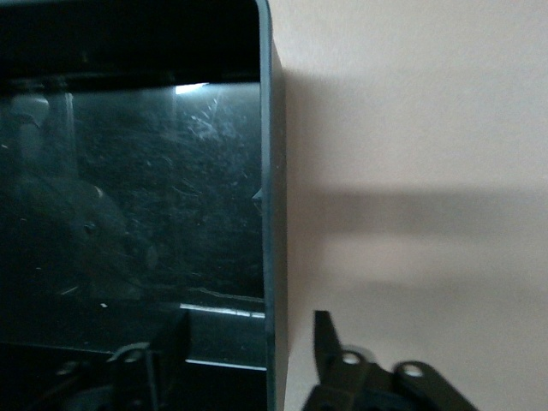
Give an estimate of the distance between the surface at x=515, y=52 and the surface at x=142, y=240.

27.3 centimetres

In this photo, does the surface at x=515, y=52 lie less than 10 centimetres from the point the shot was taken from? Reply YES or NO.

NO

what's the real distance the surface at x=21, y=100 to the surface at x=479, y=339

37.2 centimetres

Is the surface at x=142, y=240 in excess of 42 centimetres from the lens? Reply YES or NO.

NO

